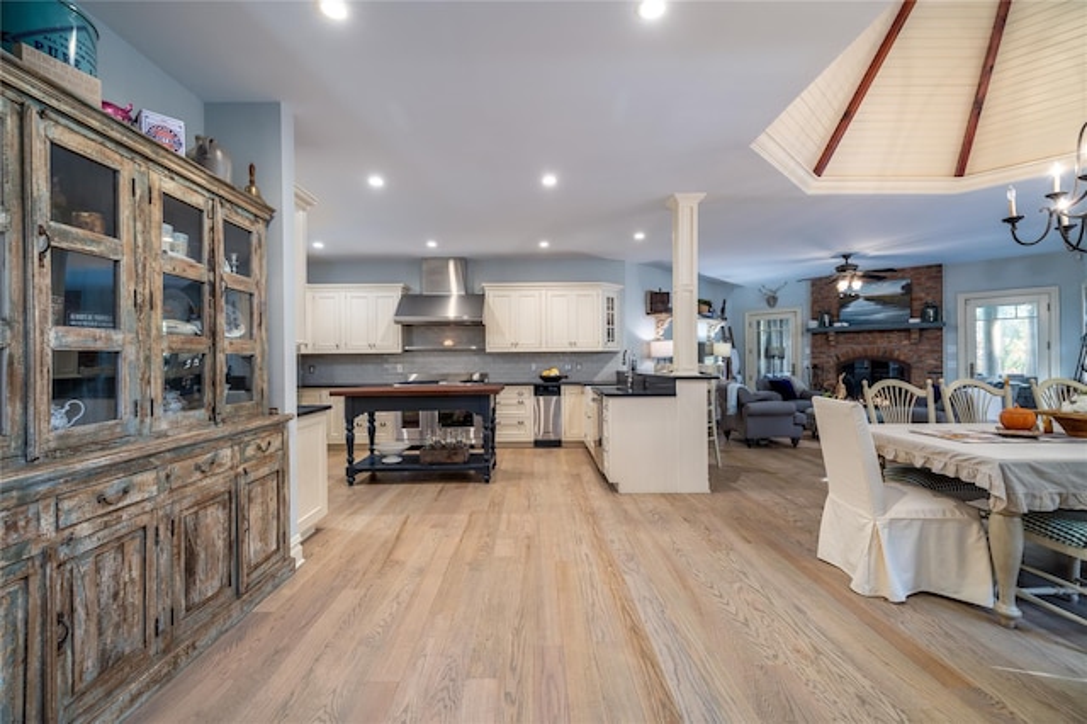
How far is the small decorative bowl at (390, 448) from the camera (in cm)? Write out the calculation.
Opposite edges: (375, 447), (410, 445)
True span ≈ 37.5 cm
Span in pixels = √((410 - 375)² + (447 - 445)²) = 35 px
Focal length ≈ 430 px
Distance from the camera = focal length · true span / span in pixels = 430 · 37.5 / 35 = 460.7 cm
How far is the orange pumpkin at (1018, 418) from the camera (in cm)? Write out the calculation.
Opposite edges: (999, 418), (1037, 418)
True span ≈ 21.4 cm
Span in pixels = 1037 - 999 = 38 px
Distance from the camera = focal length · true span / span in pixels = 430 · 21.4 / 38 = 242.2 cm
